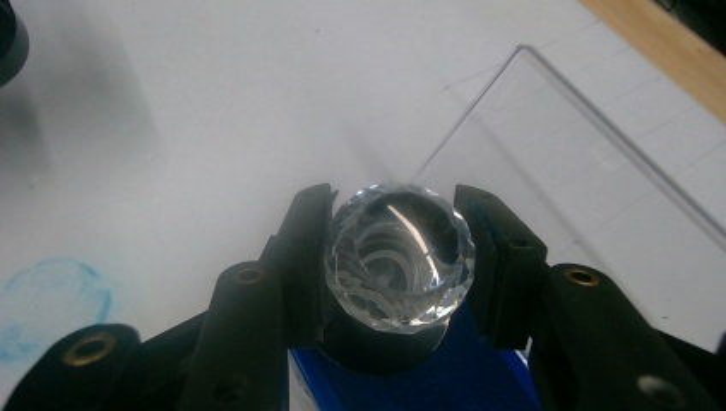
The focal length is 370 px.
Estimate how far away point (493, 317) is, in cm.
8.1
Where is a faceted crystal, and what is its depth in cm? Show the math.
Location: (399, 259)
Edges: (399, 185), (399, 333)
Size in pixels = 333 - 185 = 148 px
Physical size ~ 3.4 cm
Depth = focal length * physical size / size in pixels = 370 * 3.4 / 148 = 8.5 cm
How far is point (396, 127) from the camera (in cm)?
22.2
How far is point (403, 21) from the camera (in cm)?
26.3
